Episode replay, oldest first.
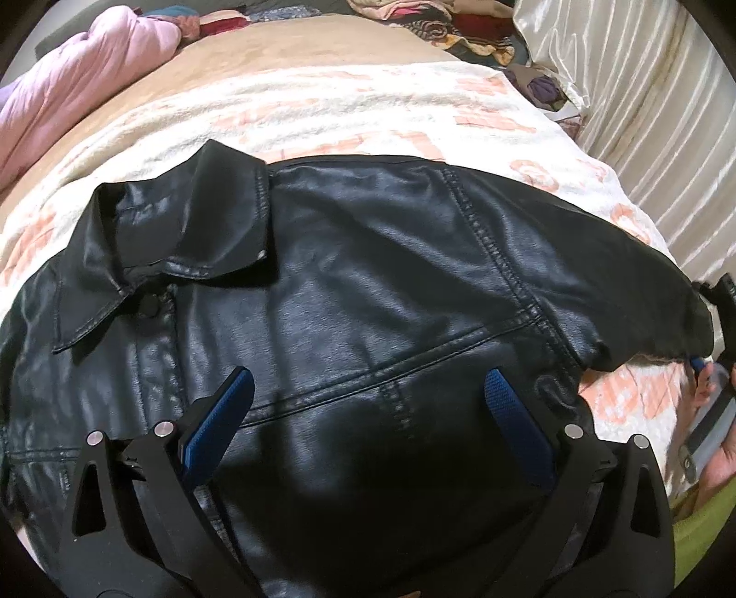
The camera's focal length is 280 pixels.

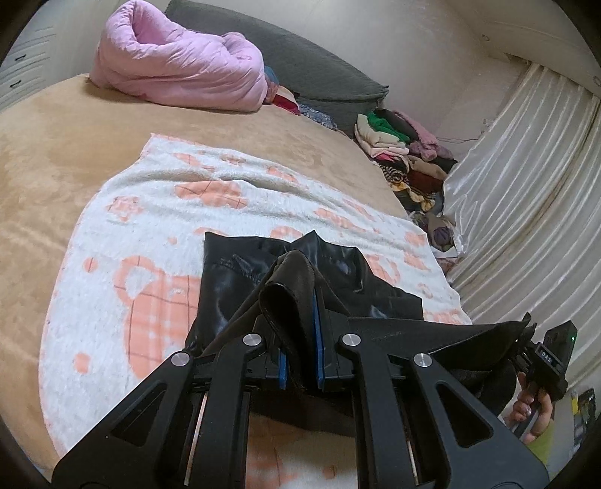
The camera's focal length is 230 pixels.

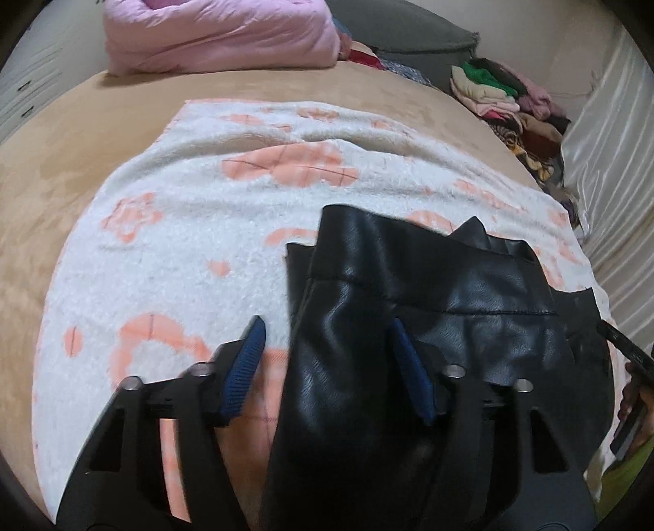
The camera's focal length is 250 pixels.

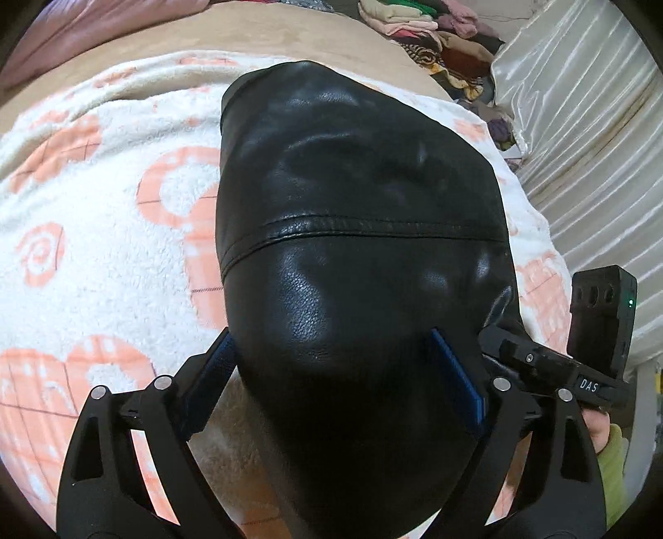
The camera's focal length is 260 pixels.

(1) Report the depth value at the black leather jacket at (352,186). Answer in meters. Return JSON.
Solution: {"value_m": 0.104}
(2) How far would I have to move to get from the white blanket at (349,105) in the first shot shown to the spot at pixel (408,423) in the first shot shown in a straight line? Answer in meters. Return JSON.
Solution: {"value_m": 0.316}
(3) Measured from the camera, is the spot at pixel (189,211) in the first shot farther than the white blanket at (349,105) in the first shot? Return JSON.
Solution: {"value": false}
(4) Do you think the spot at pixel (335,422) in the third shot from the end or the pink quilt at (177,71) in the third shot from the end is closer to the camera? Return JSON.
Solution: {"value": "spot at pixel (335,422) in the third shot from the end"}
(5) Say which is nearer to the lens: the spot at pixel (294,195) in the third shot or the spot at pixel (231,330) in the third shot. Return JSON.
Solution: {"value": "spot at pixel (231,330) in the third shot"}
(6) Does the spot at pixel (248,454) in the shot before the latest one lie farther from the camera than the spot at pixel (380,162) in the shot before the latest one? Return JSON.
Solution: {"value": false}
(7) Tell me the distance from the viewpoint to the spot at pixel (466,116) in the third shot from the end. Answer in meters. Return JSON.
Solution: {"value_m": 1.829}
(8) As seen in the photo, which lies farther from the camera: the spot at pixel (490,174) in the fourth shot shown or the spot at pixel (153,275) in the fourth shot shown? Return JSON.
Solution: {"value": "spot at pixel (490,174) in the fourth shot shown"}
